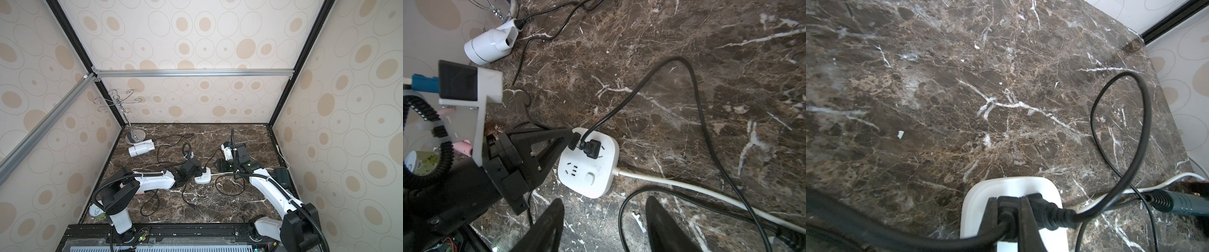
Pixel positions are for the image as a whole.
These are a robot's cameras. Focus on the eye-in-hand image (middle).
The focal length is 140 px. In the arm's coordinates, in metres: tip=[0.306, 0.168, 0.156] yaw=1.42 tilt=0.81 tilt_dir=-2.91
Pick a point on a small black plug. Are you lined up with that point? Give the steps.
Small black plug: at (572, 144)
Spot straight below the gripper: (638, 184)
Gap right in the picture ≈ -0.089 m
Gap up in the picture ≈ 0.056 m
Picture right, in the arm's axes = (cos(yaw), sin(yaw)) = (cos(1.42), sin(1.42)) = (0.150, 0.989)
Picture up, in the arm's axes = (-sin(yaw), cos(yaw)) = (-0.989, 0.150)
Move = gap right × picture right + gap up × picture up = -0.089 × (0.150, 0.989) + 0.056 × (-0.989, 0.150) = (-0.069, -0.080) m
Goal = tip + move = (0.306, 0.168) + (-0.069, -0.080) = (0.237, 0.088) m
Distance to move = √((-0.069)² + (-0.080)²) = 0.106 m
Lined up (within 0.02 m)? 0.106 ≥ 0.02, so no
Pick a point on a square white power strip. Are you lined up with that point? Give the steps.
Square white power strip: at (587, 174)
Spot straight below the gripper: (638, 184)
Gap right in the picture ≈ -0.073 m
Gap up in the picture ≈ 0.013 m
Picture right, in the arm's axes = (cos(yaw), sin(yaw)) = (cos(1.42), sin(1.42)) = (0.150, 0.989)
Picture up, in the arm's axes = (-sin(yaw), cos(yaw)) = (-0.989, 0.150)
Move = gap right × picture right + gap up × picture up = -0.073 × (0.150, 0.989) + 0.013 × (-0.989, 0.150) = (-0.024, -0.070) m
Goal = tip + move = (0.306, 0.168) + (-0.024, -0.070) = (0.282, 0.098) m
Distance to move = √((-0.024)² + (-0.070)²) = 0.074 m
Lined up (within 0.02 m)? 0.074 ≥ 0.02, so no
